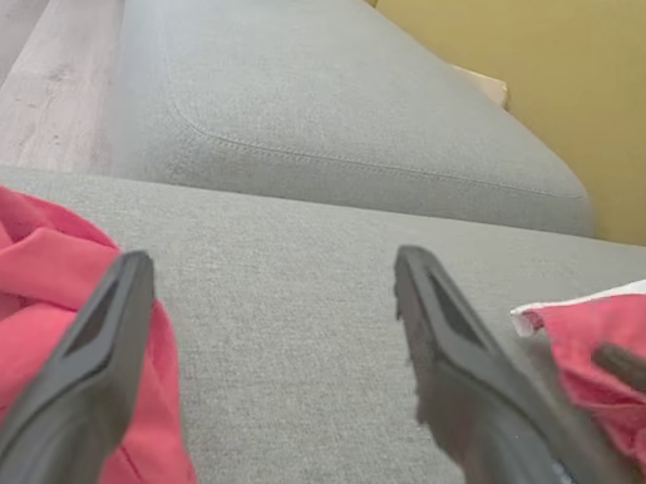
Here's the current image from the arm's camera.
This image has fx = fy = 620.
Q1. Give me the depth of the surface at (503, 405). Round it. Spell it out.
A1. Eight centimetres

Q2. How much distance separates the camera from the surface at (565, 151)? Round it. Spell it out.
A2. Ninety-one centimetres

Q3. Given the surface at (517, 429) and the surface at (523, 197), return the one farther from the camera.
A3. The surface at (523, 197)

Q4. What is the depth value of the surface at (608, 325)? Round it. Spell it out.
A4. Thirty-two centimetres

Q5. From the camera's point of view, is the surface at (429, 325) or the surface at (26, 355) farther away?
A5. The surface at (26, 355)

